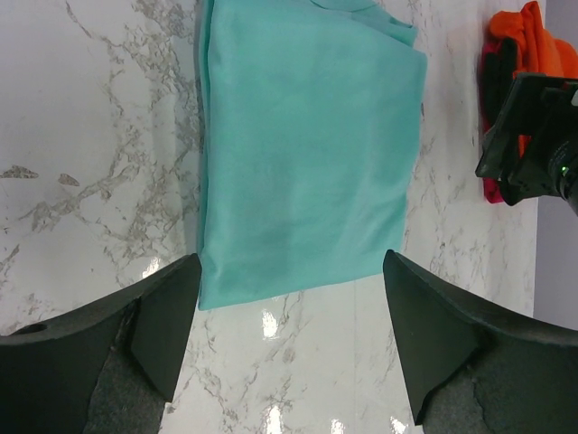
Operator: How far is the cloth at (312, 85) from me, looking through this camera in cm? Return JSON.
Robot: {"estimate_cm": 23.8}
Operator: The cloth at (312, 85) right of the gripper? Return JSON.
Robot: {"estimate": true}
